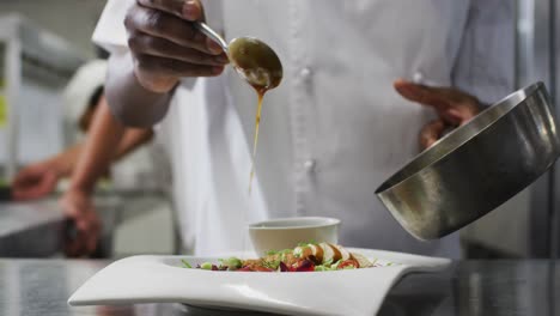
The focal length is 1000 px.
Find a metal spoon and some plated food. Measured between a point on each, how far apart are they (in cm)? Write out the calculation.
Metal spoon: pixel (250, 59), depth ≈ 91.0 cm
Plated food: pixel (294, 260), depth ≈ 83.1 cm
Difference in the image plane ≈ 18.0 cm
Depth difference = 91.0 − 83.1 = 7.9 cm
Distance = √(difference in the image plane² + depth difference²) = √(18.0² + 7.9²) = 19.7 cm
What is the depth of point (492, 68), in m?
1.123
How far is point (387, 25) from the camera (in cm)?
107.3
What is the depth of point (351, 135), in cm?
107.2
